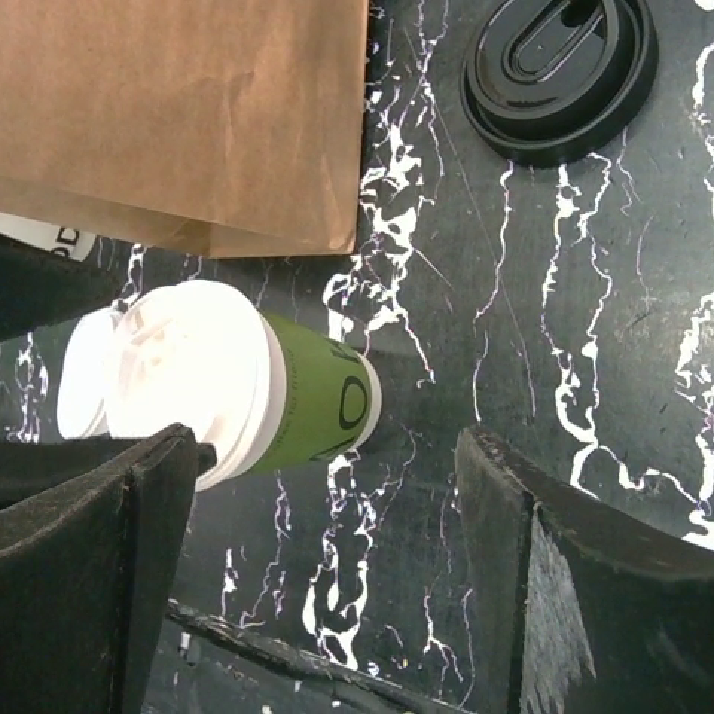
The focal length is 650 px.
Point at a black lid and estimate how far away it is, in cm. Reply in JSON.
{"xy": [561, 52], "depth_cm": 28.2}
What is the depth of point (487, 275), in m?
0.324
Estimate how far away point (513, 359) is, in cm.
31.2
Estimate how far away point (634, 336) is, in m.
0.283
